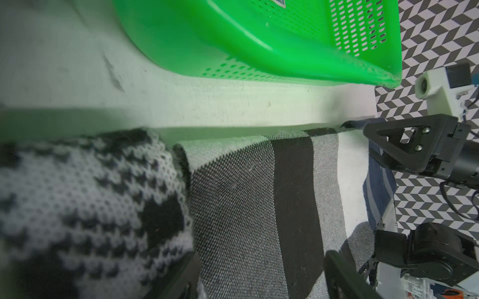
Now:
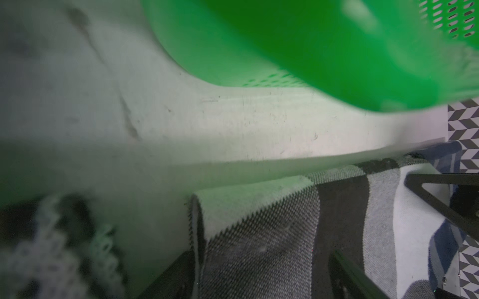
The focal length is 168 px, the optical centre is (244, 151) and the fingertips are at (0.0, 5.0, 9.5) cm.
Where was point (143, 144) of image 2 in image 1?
[126, 95]
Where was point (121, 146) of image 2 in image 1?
[107, 95]
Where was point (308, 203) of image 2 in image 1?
[265, 152]
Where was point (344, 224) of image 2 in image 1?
[296, 173]
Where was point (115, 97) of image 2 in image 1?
[99, 55]
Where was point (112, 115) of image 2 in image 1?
[97, 69]
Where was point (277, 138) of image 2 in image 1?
[237, 112]
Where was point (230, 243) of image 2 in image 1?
[209, 176]
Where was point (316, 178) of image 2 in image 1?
[270, 136]
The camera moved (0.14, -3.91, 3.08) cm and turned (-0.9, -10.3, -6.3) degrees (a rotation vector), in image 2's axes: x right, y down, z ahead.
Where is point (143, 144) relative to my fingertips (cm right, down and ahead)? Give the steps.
Match in image 1: (126, 95)
Lens distortion: small
With the camera's turn undone = (126, 95) rotated by (0.9, 10.3, 6.3) degrees = (172, 88)
Disparity in y = 88 - 144 = -56 px
Pixels from centre = 88 - 151 = -63 px
Depth = (focal length * move down - pixels from centre * move ahead) / disparity = (168 * (-3.91) - (-63) * 3.08) / (-56) = (-656.88 - (-194.04)) / (-56) = -462.84 / (-56) = 8.3 cm
Right of the camera = (x - centre x) * depth / focal length = (143 - 244) * 8.3 / 168 = -5.0 cm
Down from the camera = (y - centre y) * depth / focal length = (144 - 151) * 8.3 / 168 = -0.3 cm
From the fingertips = (right, down, depth) - fingertips = (-5.0, -0.3, 8.3) - (0.0, 5.0, 9.5) = (-5.0, -5.3, -1.2) cm
Would the fingertips close on that exact spot? no
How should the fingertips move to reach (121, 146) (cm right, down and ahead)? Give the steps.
Match in image 1: (107, 95)
Lens distortion: small
With the camera's turn undone = (107, 95) rotated by (0.9, 10.3, 6.3) degrees = (157, 87)
Disparity in y = 87 - 146 = -59 px
Pixels from centre = 87 - 151 = -64 px
Depth = (focal length * move down - pixels from centre * move ahead) / disparity = (168 * (-3.91) - (-64) * 3.08) / (-59) = (-656.88 - (-197.12)) / (-59) = -459.76 / (-59) = 7.8 cm
Right of the camera = (x - centre x) * depth / focal length = (121 - 244) * 7.8 / 168 = -5.7 cm
Down from the camera = (y - centre y) * depth / focal length = (146 - 151) * 7.8 / 168 = -0.2 cm
From the fingertips = (right, down, depth) - fingertips = (-5.7, -0.2, 7.8) - (0.0, 5.0, 9.5) = (-5.7, -5.2, -1.7) cm
Would the fingertips close on that exact spot? no
